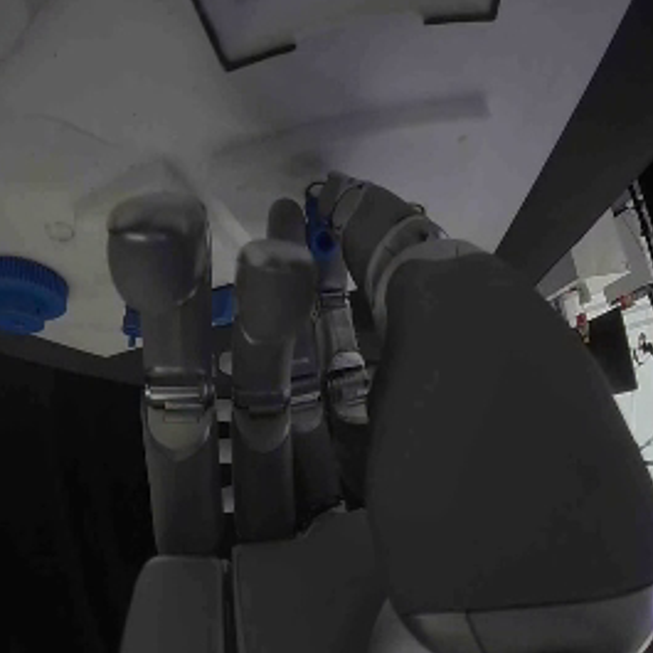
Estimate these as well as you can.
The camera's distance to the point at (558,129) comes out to 0.115 m.
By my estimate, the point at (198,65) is 0.084 m from the camera.
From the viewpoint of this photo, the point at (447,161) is 0.130 m away.
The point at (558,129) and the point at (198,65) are 0.147 m apart.
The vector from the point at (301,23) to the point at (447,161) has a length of 0.089 m.
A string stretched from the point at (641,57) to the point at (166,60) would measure 0.174 m.
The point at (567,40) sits 0.075 m from the camera.
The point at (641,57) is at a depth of 0.075 m.
